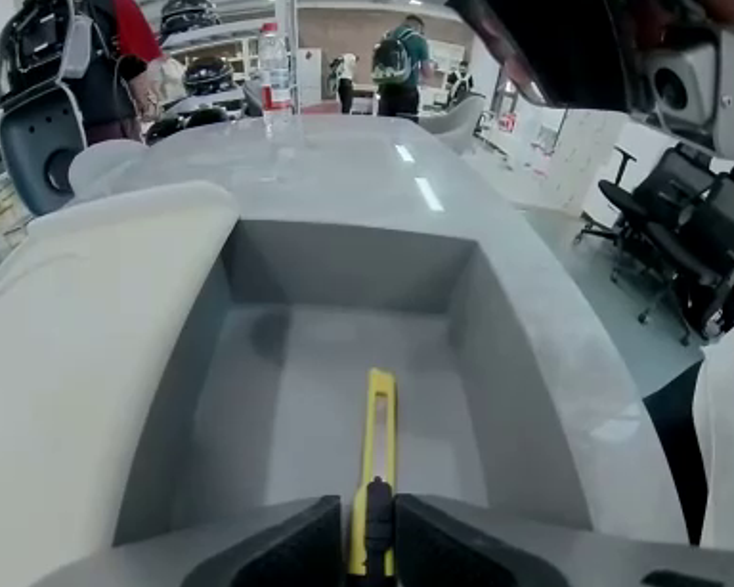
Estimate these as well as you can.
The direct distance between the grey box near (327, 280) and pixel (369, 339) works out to 1.7 inches.
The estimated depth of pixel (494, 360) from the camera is 4.6 inches.
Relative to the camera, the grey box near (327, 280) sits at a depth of 6.6 inches.
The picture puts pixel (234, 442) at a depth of 4.3 inches.
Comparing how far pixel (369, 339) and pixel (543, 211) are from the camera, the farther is pixel (543, 211).
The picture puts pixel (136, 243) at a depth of 4.3 inches.
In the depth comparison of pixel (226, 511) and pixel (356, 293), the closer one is pixel (226, 511).
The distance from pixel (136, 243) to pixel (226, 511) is 4.7 inches.
